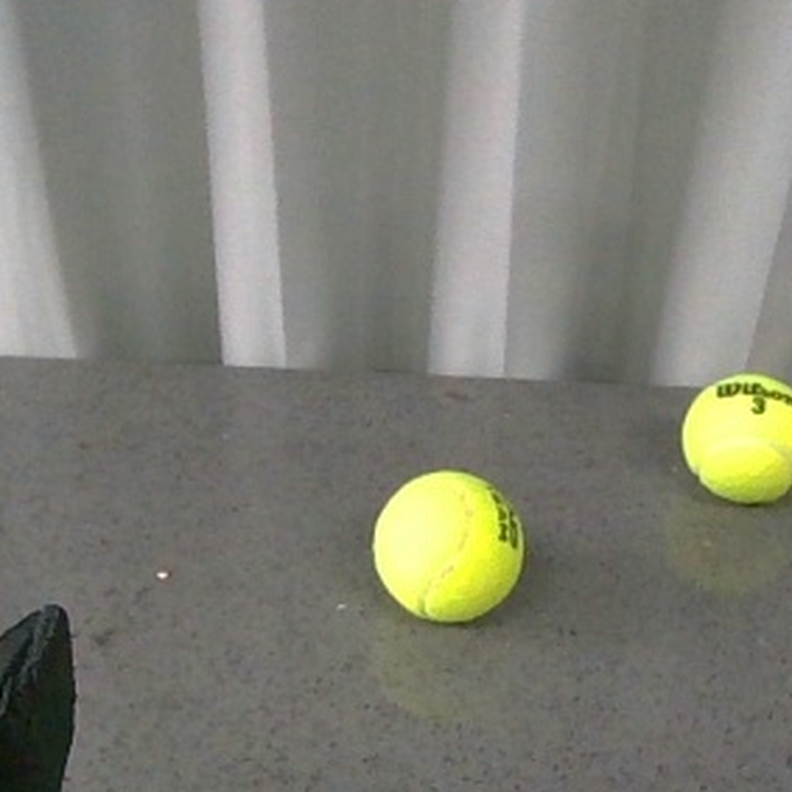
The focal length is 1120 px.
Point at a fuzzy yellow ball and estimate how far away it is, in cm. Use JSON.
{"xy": [449, 544], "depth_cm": 47.2}
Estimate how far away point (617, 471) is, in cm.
62.7
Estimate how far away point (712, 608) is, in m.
0.526
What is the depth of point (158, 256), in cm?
69.4
